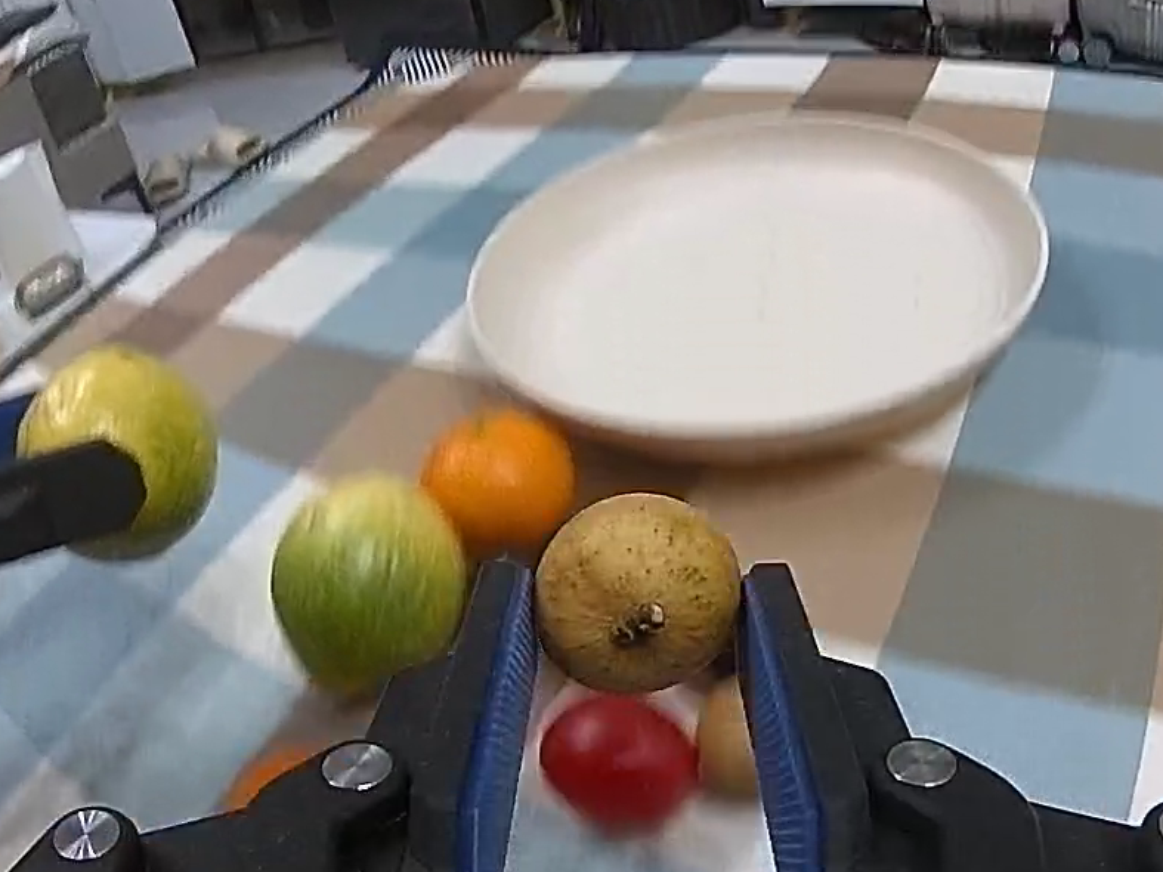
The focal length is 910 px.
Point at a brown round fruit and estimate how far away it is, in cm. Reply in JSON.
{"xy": [634, 588], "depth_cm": 11.2}
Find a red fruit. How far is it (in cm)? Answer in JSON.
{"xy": [618, 761], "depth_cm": 16.3}
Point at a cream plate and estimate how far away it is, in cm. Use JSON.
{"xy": [749, 288], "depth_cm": 32.0}
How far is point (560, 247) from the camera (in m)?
0.355
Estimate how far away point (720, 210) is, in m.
0.367
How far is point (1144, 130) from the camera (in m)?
0.371
